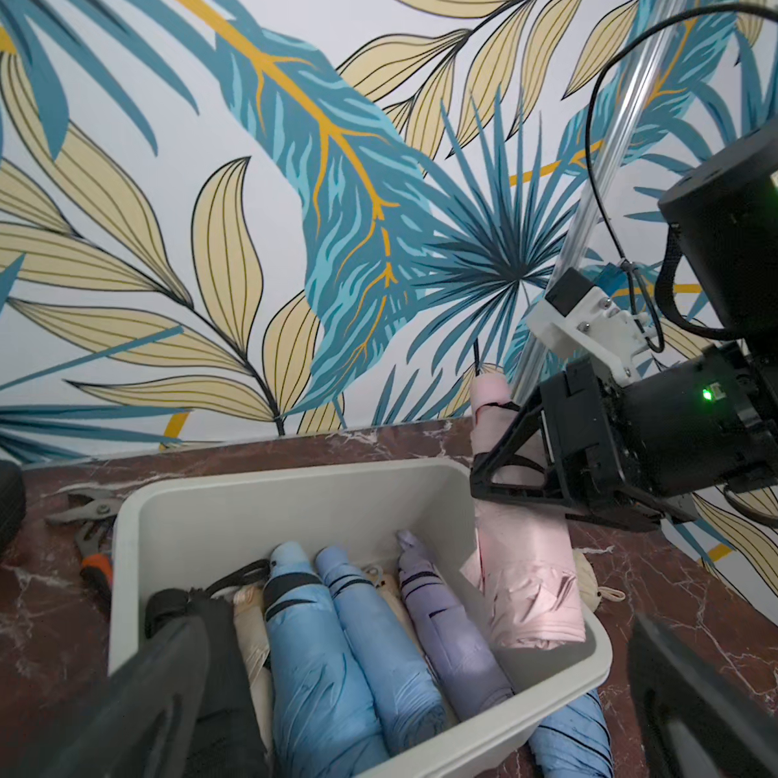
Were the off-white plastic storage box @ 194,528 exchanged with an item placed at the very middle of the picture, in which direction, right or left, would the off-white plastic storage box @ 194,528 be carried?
Right
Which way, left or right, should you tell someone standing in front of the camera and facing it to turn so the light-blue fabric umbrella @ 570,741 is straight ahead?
Left
